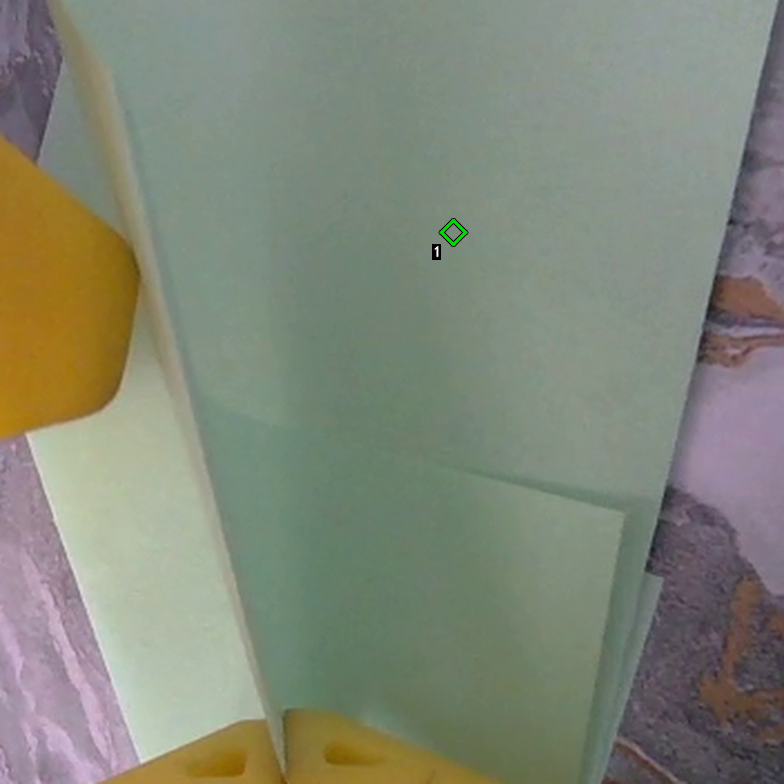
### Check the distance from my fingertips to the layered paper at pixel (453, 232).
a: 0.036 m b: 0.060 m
b: 0.060 m

